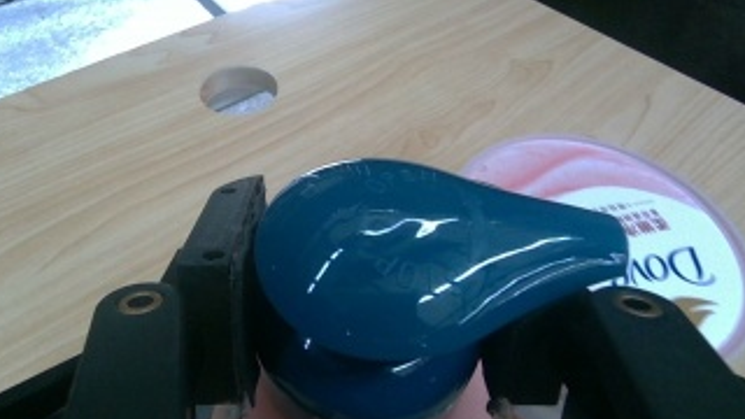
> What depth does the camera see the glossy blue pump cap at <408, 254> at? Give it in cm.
roughly 7.5cm
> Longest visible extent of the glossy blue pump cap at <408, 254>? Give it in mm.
roughly 56mm
